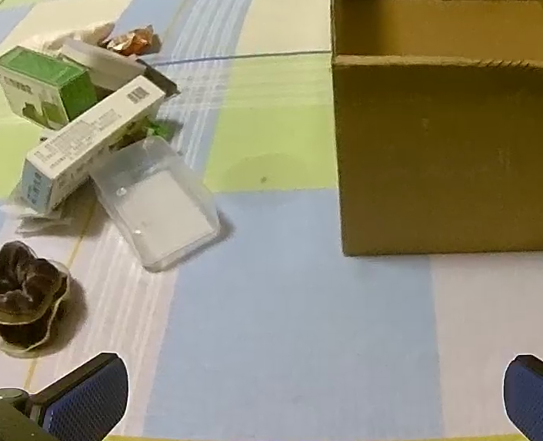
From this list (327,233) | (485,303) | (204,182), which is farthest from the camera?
(204,182)

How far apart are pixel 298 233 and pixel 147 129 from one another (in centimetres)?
13.9

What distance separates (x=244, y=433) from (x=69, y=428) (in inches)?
7.20

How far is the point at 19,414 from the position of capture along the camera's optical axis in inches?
3.23

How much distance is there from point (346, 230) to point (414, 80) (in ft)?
0.339

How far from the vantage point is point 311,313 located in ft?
1.012

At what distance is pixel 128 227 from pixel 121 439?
14.6cm

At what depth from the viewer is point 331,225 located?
13.85 inches

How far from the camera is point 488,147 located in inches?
10.32

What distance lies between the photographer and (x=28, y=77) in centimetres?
42.6

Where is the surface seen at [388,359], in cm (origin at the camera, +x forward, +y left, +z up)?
(28.4, -5.9, -7.1)

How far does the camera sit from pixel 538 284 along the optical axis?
30.0cm

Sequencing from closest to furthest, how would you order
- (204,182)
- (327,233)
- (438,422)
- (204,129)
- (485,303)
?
1. (438,422)
2. (485,303)
3. (327,233)
4. (204,182)
5. (204,129)

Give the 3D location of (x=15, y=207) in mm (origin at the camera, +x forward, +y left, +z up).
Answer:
(373, 178, 9)

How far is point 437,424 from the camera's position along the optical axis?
256mm

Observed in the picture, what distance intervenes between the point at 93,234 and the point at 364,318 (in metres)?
0.187

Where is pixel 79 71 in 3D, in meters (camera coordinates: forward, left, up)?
(0.417, 0.149, 0.114)

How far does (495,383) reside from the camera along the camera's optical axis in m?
0.265

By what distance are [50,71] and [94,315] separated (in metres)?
0.211

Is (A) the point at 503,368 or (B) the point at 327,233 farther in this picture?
(B) the point at 327,233

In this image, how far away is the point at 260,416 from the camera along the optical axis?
27.1cm

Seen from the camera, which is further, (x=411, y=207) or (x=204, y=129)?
(x=204, y=129)
